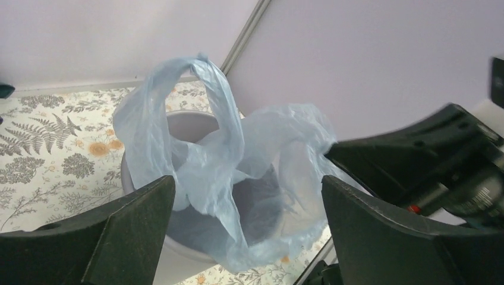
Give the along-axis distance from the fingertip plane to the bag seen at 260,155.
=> That'd be 3.6 inches.
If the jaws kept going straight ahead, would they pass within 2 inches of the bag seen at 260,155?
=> no
